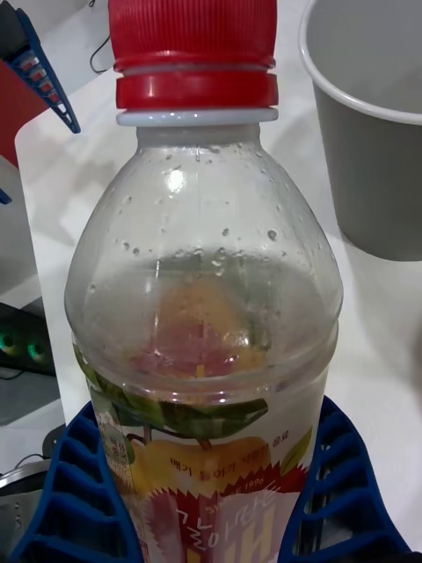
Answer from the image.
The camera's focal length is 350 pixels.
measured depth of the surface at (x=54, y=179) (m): 0.630
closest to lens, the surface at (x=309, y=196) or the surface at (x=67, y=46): surface at (x=309, y=196)
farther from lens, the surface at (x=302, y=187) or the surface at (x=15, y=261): surface at (x=15, y=261)
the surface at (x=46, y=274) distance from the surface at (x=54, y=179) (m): 0.200
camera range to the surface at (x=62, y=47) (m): 2.401
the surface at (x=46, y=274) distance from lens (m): 0.544
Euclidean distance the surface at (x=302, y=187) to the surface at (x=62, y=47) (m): 2.729
